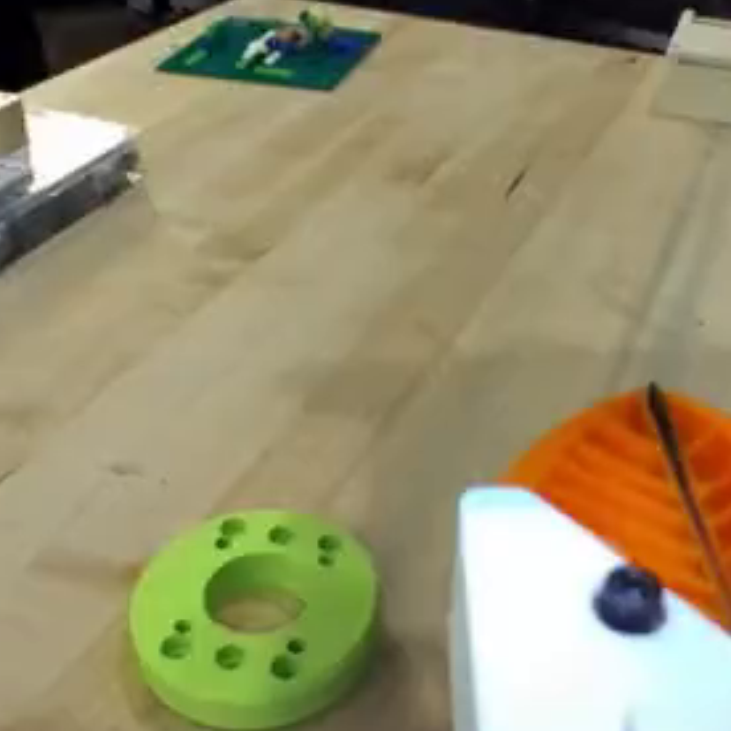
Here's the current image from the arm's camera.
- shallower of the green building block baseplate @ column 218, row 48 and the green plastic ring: the green plastic ring
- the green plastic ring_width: 8.5 cm
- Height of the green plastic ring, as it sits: 2.1 cm
